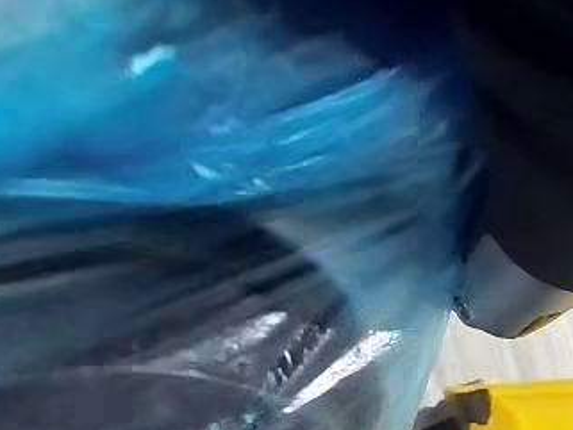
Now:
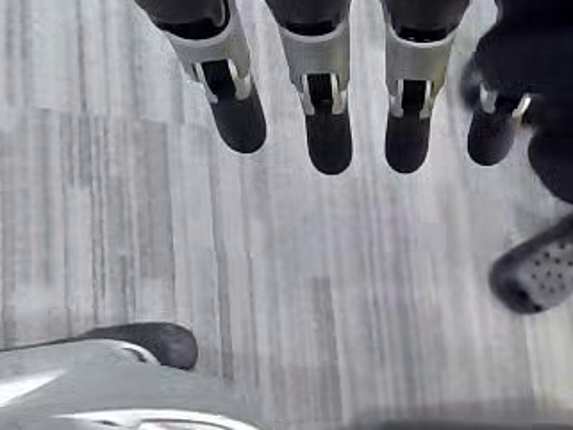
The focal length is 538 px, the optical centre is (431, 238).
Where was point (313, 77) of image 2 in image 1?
moved
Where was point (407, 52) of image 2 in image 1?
moved
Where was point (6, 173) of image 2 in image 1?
out of view
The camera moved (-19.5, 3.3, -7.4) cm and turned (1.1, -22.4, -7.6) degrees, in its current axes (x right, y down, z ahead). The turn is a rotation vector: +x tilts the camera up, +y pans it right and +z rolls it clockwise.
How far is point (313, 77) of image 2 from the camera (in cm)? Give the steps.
In image 1: it moved, so can't triangulate
Depth ~ 15.1 cm
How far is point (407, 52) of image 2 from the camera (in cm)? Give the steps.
In image 1: it moved, so can't triangulate
Depth ~ 13.8 cm
